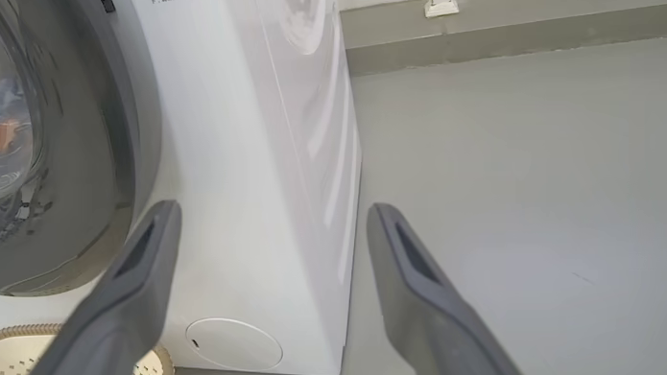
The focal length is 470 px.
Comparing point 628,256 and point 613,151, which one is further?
point 613,151

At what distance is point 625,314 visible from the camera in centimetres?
53.1

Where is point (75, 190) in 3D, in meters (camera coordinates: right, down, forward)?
(-0.184, 0.003, 0.317)

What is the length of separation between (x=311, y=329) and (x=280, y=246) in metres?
0.110

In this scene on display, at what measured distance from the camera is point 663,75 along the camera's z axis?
83.5cm

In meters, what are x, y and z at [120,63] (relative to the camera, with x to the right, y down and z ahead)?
(-0.121, -0.070, 0.249)

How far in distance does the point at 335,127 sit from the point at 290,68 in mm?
187

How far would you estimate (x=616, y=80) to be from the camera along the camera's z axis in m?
0.853

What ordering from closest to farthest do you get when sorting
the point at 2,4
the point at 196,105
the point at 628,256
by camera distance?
the point at 2,4 → the point at 196,105 → the point at 628,256

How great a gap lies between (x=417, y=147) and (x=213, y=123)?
1.808 ft

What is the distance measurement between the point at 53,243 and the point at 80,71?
0.175m

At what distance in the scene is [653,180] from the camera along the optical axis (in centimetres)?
66.1

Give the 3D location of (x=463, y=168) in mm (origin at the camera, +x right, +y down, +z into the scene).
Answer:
(193, -32, 749)

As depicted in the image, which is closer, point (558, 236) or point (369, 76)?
point (558, 236)

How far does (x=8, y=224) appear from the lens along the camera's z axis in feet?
1.198

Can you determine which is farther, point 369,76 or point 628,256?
point 369,76

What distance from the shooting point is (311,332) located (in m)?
0.446

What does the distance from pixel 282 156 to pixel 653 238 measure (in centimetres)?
47.7

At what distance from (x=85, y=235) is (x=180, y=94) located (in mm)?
141

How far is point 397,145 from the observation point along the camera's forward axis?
823mm

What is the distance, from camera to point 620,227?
24.18 inches

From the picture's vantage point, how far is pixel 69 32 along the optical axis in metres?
0.230

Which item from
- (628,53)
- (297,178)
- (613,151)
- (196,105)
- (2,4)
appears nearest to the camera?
(2,4)
